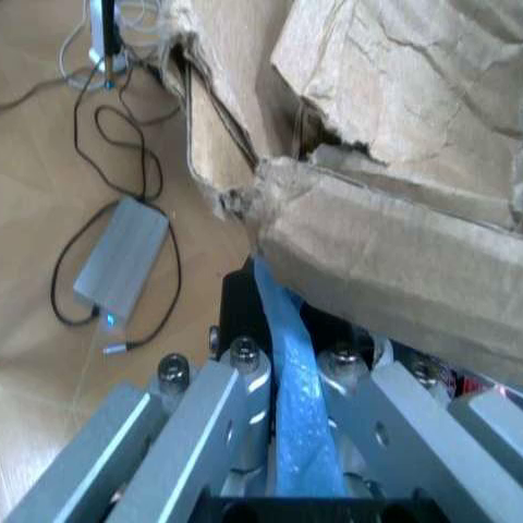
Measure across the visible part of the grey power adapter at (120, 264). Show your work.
Real span ≈ 14.2 cm
Edges: (92, 251), (147, 277)
Span in the image = √((147 − 92)² + (277 − 251)²) = 61 px
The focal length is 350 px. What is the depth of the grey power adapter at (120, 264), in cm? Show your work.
Distance = focal length × real span / span in the image = 350 × 14.2 / 61 = 81.5 cm
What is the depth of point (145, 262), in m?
0.894
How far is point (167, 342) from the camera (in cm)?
86.4
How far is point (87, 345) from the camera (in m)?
0.809
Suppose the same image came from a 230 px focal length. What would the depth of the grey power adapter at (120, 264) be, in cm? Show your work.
Distance = focal length × real span / span in the image = 230 × 14.2 / 61 = 53.5 cm
